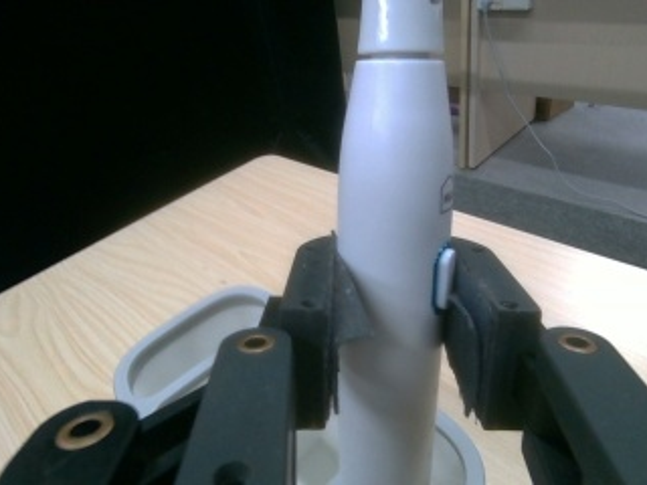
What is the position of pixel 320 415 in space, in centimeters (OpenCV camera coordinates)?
(0.0, 2.9, 7.4)

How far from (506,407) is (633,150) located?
225.6 centimetres

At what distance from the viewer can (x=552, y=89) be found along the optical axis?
4.867 feet

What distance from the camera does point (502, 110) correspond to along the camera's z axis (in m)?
1.854

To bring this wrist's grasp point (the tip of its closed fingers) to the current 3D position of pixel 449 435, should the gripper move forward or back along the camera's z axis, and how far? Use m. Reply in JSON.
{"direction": "forward", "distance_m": 0.032}

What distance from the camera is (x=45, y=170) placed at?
0.697 metres

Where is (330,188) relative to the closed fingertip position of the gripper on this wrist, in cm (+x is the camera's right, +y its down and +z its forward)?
(-0.6, -7.0, 41.0)

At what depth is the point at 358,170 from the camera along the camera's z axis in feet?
0.282

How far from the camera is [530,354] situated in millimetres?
69

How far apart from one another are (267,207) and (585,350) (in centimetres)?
46.0

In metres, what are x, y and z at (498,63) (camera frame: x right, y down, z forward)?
(0.636, -0.651, 1.557)

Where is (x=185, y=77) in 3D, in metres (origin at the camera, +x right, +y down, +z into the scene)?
(-0.262, -0.314, 0.849)

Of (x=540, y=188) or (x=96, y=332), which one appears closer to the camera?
(x=96, y=332)

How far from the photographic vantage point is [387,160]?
0.272 feet

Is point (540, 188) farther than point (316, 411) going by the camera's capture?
Yes

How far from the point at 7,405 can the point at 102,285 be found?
5.11 inches

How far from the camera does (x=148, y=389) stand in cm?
18.8

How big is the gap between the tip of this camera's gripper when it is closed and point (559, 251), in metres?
0.322

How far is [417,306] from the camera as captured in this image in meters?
0.089

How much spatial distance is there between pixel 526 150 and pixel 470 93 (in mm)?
485

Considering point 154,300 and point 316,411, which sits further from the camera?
point 154,300

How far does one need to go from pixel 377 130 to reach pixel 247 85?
0.962m

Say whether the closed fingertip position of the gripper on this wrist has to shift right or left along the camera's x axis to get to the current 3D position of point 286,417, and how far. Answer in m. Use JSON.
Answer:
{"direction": "left", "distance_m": 0.020}

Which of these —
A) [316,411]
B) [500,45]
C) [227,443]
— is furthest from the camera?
[500,45]

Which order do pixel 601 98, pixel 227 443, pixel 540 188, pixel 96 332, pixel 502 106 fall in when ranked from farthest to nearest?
pixel 502 106 → pixel 540 188 → pixel 601 98 → pixel 96 332 → pixel 227 443

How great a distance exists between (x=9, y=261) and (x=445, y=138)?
78.1 centimetres

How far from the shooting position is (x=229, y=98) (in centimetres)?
94.0
